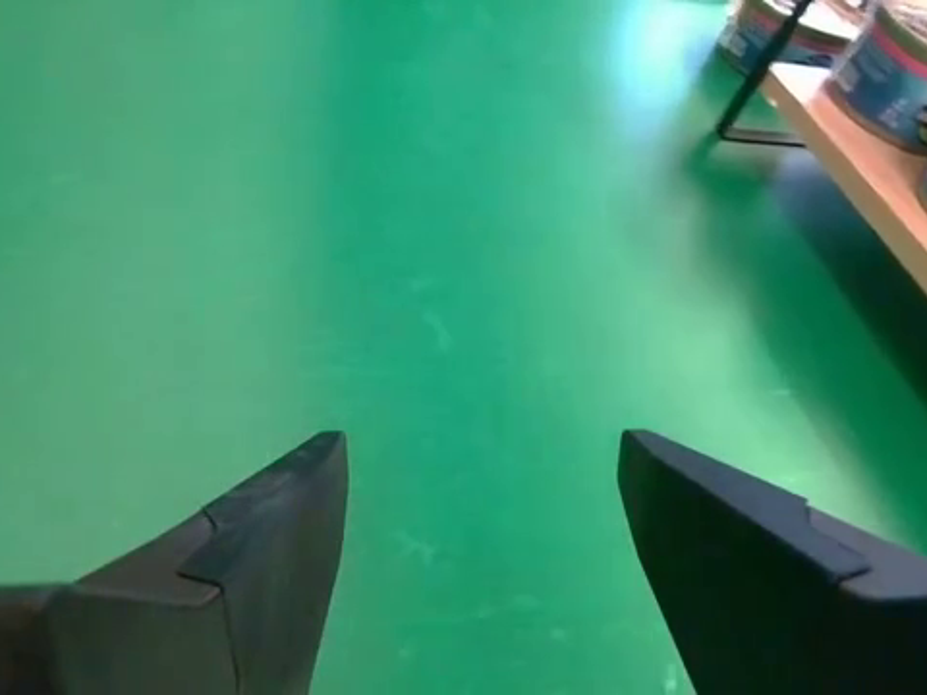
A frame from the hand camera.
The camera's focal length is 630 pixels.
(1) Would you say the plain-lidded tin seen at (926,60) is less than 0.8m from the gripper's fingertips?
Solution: Yes
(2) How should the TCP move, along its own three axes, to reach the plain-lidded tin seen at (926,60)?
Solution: Right: 0.216m; up: 0.080m; forward: 0.218m
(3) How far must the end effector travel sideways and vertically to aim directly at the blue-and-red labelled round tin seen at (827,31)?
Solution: Right: 0.235m; up: 0.105m
